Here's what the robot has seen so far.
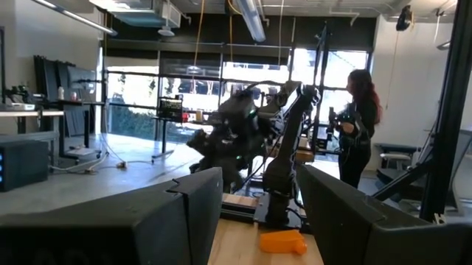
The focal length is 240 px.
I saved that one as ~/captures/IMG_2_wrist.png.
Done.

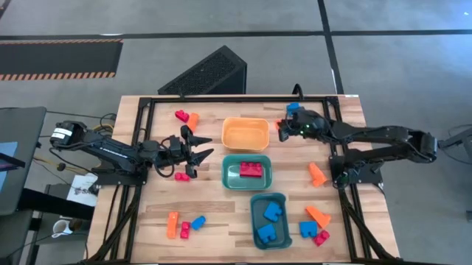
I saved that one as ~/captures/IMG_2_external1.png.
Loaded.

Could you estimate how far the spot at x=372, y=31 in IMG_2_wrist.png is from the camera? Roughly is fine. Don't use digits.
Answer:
fourteen feet
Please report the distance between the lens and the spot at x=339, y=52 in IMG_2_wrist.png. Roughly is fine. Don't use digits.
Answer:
fifteen feet
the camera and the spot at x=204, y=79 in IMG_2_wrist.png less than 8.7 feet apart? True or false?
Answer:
false
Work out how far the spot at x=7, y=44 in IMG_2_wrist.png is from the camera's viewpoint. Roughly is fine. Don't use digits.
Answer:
eleven feet
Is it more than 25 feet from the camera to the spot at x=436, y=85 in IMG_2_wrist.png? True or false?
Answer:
false
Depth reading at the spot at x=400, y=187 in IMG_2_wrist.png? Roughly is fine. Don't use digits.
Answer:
two feet
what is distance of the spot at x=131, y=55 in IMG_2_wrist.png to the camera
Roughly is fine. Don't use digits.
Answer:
fifteen feet
